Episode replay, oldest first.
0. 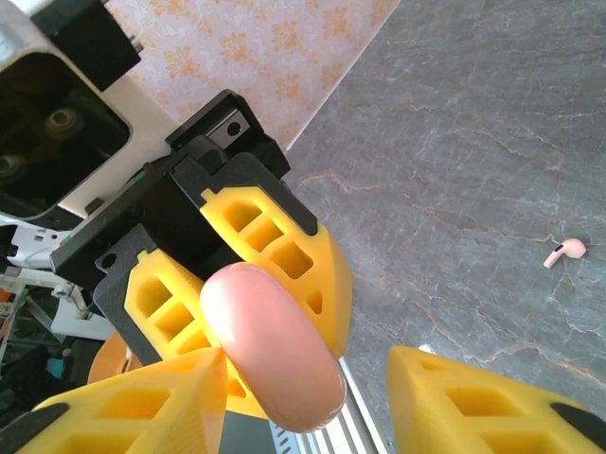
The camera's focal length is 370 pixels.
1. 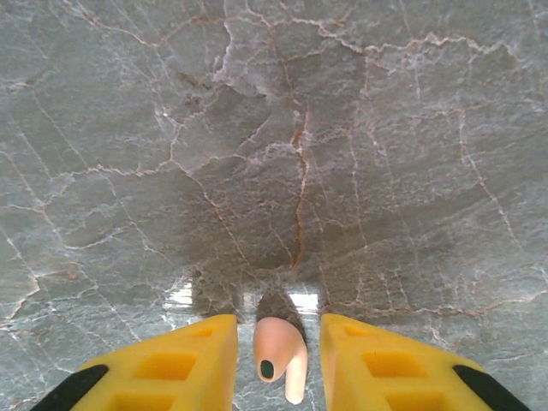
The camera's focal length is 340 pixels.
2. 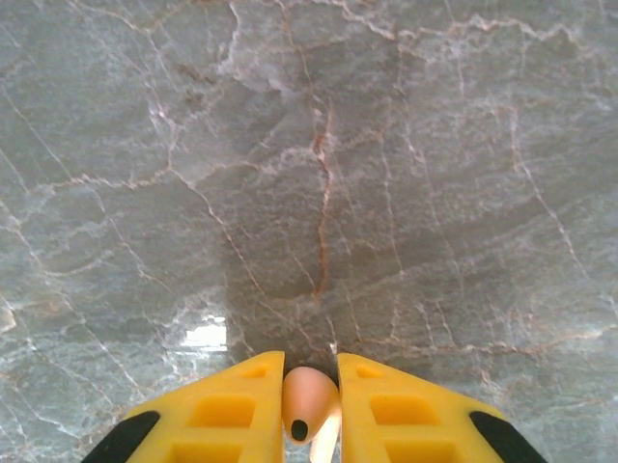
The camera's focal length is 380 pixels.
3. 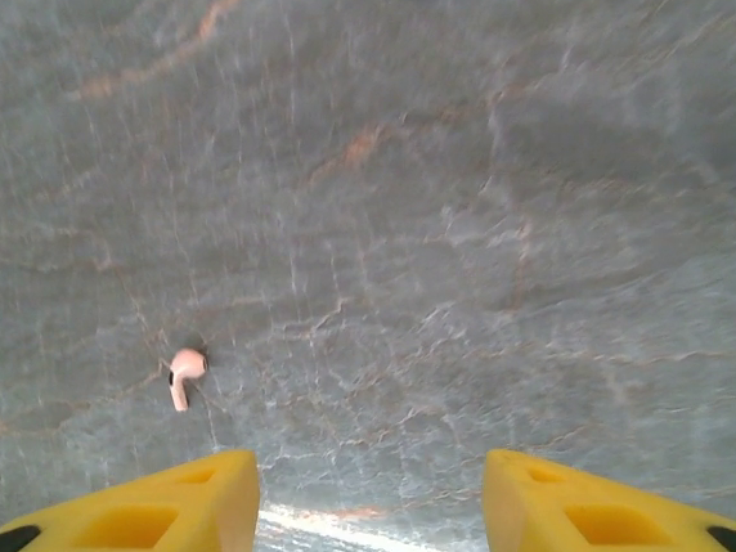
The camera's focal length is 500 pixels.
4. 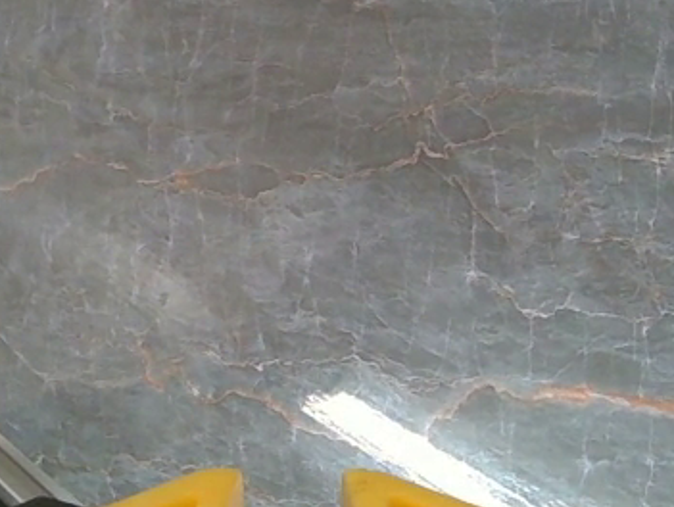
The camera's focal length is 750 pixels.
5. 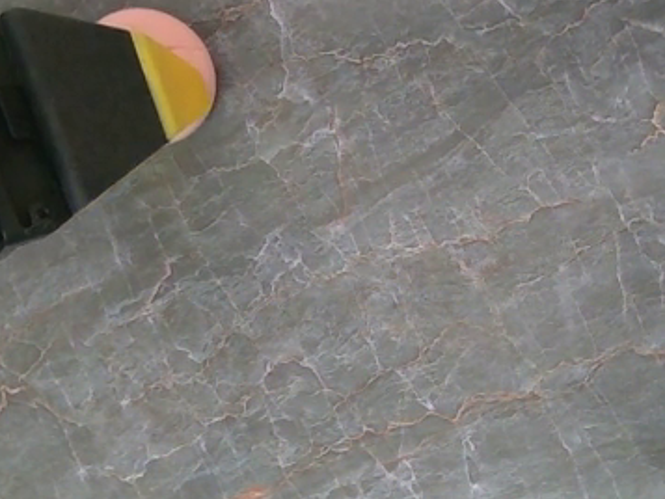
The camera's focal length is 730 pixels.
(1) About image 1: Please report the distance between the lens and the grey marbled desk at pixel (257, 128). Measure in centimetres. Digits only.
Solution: 8.1
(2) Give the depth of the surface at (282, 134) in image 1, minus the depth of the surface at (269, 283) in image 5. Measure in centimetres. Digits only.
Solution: -19.5
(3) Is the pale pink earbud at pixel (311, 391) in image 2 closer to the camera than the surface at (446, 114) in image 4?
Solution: yes
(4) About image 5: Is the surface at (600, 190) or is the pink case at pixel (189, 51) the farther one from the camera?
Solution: pink case at pixel (189, 51)
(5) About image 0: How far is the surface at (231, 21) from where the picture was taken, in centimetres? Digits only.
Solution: 60.7
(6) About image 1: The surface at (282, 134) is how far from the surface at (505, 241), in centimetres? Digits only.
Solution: 6.5
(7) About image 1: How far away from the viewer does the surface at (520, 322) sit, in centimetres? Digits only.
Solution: 9.5
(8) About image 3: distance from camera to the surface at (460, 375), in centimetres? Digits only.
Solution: 21.8
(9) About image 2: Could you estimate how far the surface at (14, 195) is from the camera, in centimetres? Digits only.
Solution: 8.4
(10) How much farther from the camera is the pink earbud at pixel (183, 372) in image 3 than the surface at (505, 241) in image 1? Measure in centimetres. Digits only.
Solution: 16.0
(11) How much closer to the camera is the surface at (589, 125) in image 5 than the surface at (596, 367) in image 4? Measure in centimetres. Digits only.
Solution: 4.4
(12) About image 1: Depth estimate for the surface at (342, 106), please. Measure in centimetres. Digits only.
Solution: 7.9
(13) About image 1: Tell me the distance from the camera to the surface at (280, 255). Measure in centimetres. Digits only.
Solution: 9.2
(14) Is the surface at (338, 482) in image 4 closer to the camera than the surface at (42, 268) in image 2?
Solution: no
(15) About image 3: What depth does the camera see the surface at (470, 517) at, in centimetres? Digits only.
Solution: 21.4
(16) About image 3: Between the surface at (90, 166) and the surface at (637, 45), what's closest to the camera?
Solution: surface at (637, 45)
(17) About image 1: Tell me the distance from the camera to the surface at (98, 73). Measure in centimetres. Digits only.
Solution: 7.9
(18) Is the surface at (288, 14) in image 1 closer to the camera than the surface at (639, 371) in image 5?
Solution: yes
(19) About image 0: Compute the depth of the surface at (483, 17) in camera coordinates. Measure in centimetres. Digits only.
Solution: 45.6
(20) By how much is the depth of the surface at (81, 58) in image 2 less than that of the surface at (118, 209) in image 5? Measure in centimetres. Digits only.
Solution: 23.1
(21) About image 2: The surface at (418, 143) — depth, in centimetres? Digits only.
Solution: 7.7
